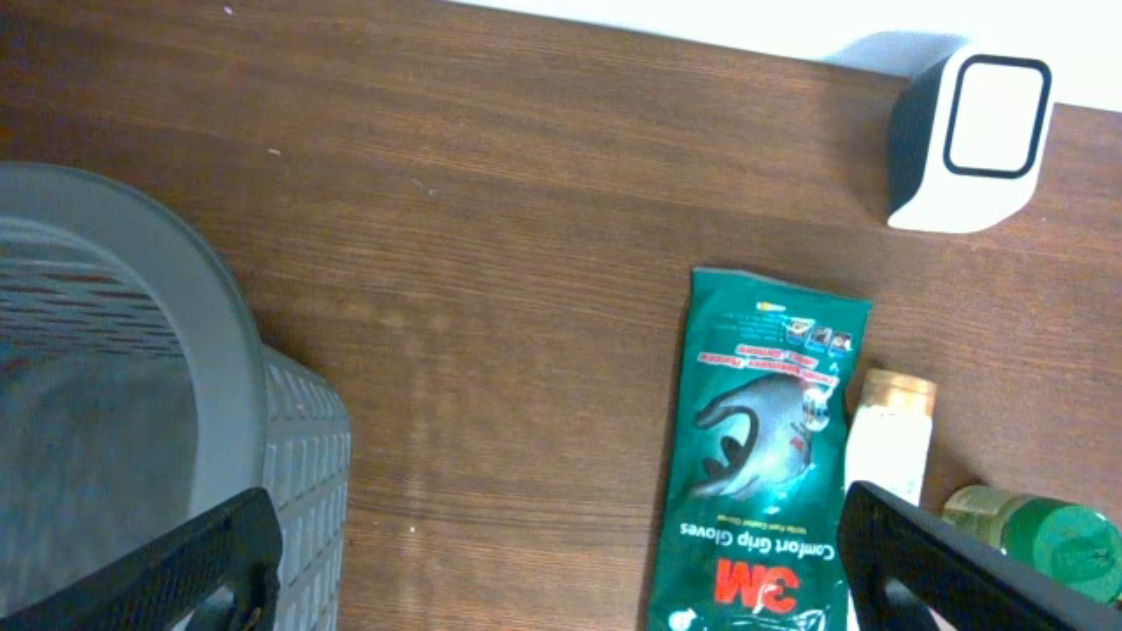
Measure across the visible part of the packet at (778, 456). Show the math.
True size ≈ 12.5 cm
Edge pixels: (674, 448), (842, 461)
Apparent size = sqrt((842 - 674)^2 + (461 - 448)^2) = 169 px
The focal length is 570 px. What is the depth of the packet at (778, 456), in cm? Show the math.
Depth = focal length * true size / apparent size = 570 * 12.5 / 169 = 42.2 cm
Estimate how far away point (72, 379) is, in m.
0.395
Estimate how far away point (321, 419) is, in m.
0.302
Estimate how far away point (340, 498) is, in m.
0.385
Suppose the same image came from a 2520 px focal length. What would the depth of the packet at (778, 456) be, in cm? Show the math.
Depth = focal length * true size / apparent size = 2520 * 12.5 / 169 = 186.4 cm
